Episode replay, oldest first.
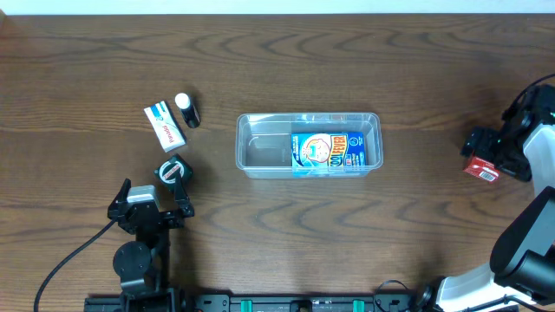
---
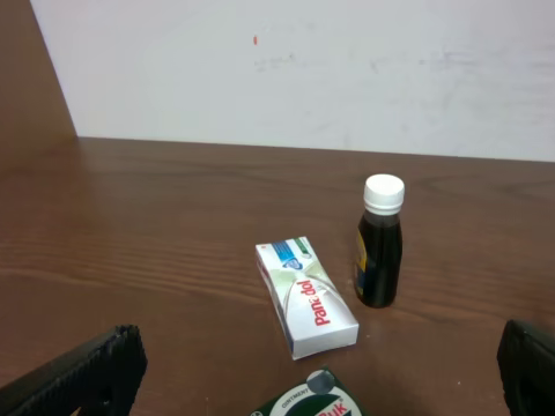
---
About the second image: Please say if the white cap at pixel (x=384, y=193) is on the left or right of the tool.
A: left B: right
B

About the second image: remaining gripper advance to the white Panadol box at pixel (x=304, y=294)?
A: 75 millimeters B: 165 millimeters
B

